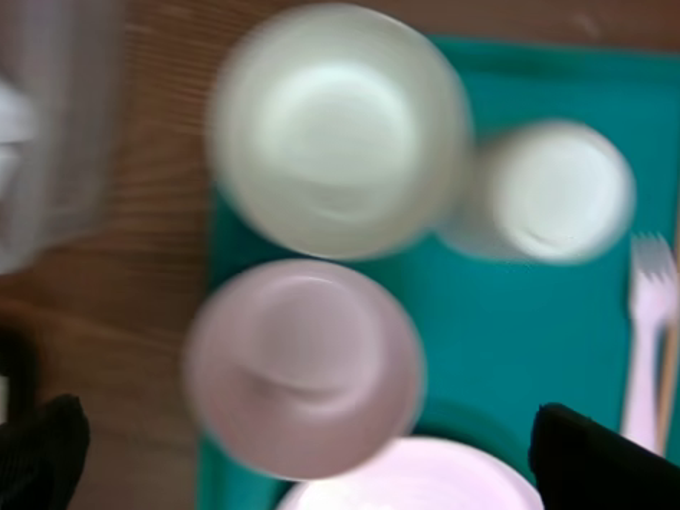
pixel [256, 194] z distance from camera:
9.6in
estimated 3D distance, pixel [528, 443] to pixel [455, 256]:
5.1in
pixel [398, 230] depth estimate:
9.0in
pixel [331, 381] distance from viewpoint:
10.9in
